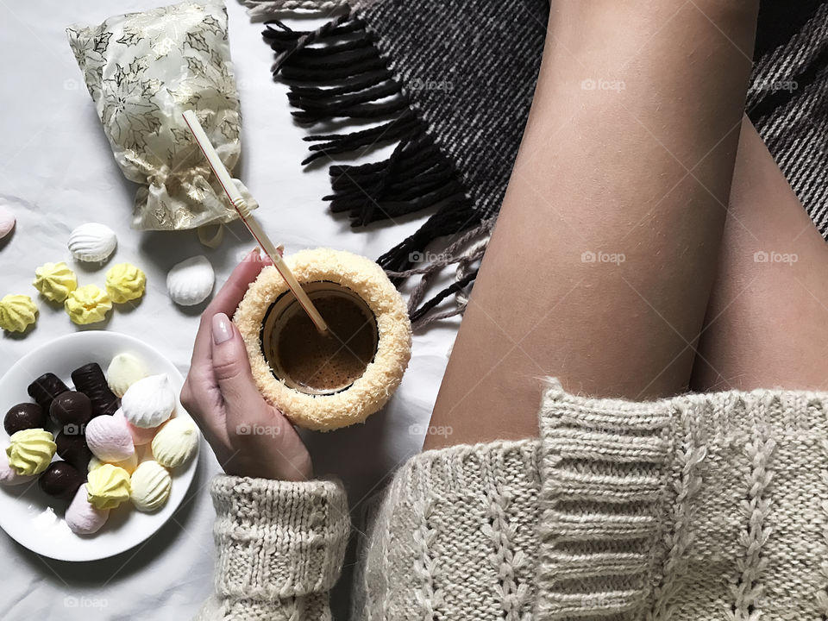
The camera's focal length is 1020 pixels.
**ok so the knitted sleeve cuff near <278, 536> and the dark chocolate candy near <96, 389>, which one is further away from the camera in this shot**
the dark chocolate candy

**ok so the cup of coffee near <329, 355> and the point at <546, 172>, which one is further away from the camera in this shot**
the cup of coffee near <329, 355>

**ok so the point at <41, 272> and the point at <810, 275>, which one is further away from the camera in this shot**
the point at <41, 272>

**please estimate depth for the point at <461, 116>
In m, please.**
0.711m

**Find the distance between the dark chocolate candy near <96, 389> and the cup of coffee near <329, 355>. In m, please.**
0.162m

